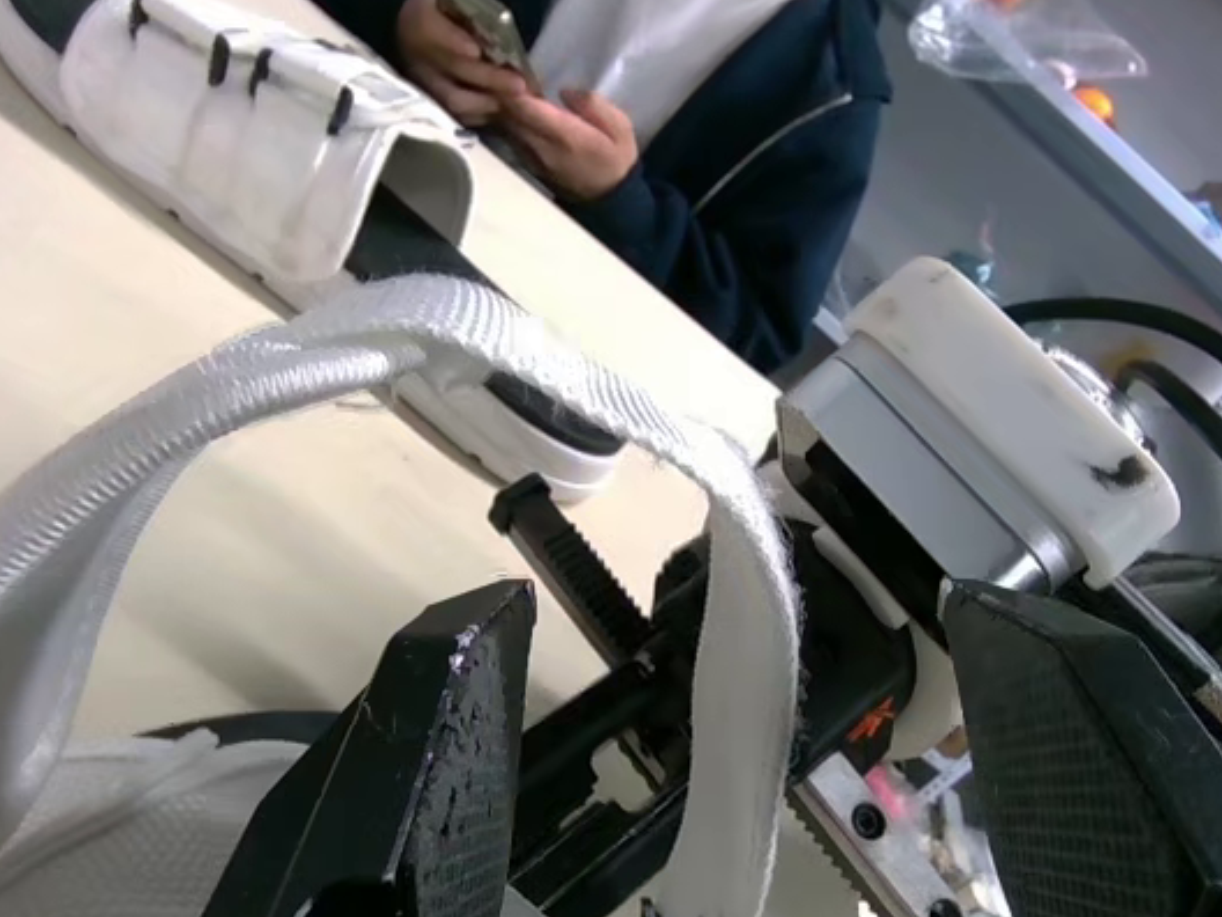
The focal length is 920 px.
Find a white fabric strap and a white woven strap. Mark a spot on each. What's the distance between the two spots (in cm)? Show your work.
White fabric strap: pixel (15, 603), depth ≈ 7.3 cm
White woven strap: pixel (255, 128), depth ≈ 29.5 cm
Gap in the image plane ≈ 16.1 cm
Depth gap = 29.5 − 7.3 = 22.2 cm
Straight-line distance = √(gap in the image plane² + depth gap²) = √(16.1² + 22.2²) = 27.4 cm
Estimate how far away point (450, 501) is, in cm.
30.1
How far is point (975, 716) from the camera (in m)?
0.106
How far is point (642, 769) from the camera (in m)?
0.163
